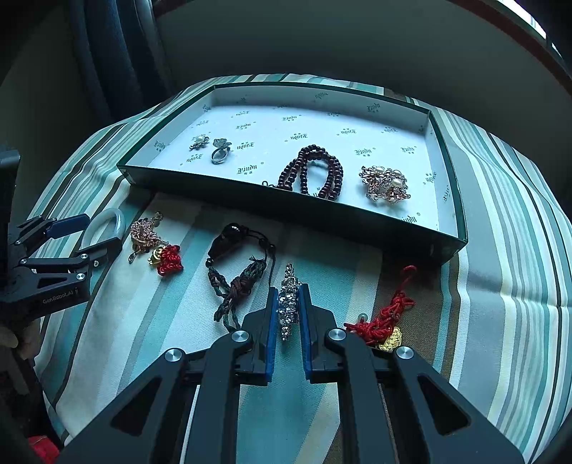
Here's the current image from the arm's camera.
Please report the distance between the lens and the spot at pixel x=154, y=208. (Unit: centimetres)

Approximately 18.4 cm.

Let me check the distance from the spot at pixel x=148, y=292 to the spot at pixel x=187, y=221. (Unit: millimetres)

They're about 68 mm apart.

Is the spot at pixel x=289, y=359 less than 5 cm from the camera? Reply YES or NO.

NO

